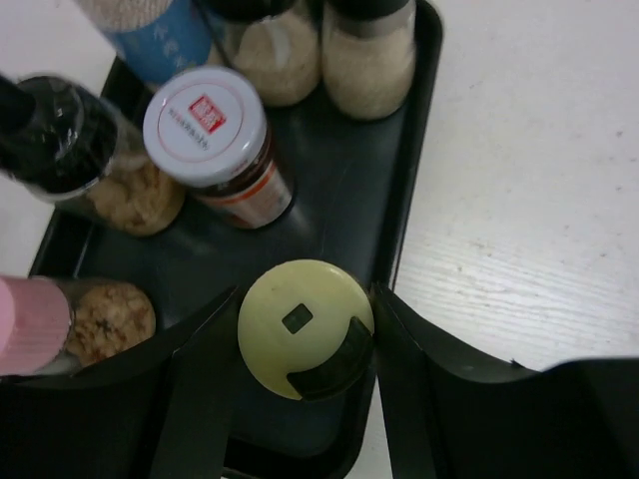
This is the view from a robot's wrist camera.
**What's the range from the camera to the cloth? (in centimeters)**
I can't spot any cloth.

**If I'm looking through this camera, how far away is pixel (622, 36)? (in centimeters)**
28.0 centimeters

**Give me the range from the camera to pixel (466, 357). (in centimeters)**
7.9 centimeters

